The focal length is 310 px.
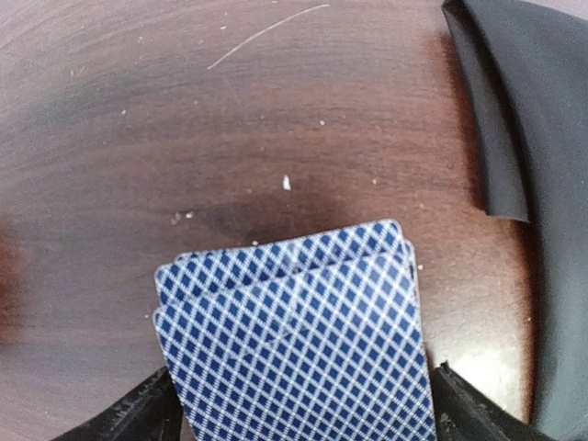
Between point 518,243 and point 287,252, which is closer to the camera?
point 287,252

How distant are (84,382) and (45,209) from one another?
7.4 cm

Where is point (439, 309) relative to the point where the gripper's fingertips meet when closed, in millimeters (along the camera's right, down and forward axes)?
(46, -25, 3)

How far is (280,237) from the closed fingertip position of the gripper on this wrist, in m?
0.05

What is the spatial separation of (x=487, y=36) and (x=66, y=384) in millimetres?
217

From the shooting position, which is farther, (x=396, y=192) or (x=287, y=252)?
(x=396, y=192)

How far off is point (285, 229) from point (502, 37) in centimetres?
10.7

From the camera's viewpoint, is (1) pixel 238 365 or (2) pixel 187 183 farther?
(2) pixel 187 183

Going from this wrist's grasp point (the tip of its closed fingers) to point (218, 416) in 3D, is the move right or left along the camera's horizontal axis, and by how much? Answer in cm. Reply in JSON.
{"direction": "left", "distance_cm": 2.2}

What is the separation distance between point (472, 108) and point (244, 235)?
0.09 metres

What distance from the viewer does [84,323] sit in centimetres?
9.7

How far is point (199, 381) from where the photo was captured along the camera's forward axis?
0.210 feet

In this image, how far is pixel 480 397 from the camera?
0.218 feet

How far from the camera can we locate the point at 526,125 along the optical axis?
0.08 metres

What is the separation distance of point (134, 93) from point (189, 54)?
2.6 centimetres

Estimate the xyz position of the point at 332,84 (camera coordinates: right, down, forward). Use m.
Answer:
(0.010, -0.051, 0.100)

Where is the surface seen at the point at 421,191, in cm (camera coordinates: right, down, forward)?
(4.0, -1.3, 9.8)

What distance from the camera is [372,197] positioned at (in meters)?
0.10

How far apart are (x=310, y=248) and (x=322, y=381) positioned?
31 millimetres

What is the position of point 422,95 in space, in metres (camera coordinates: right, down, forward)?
(0.043, -0.049, 0.100)

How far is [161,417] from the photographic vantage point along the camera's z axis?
2.92 inches

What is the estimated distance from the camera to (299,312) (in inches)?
2.59

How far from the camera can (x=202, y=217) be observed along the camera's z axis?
0.323ft

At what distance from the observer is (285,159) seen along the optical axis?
0.324 ft
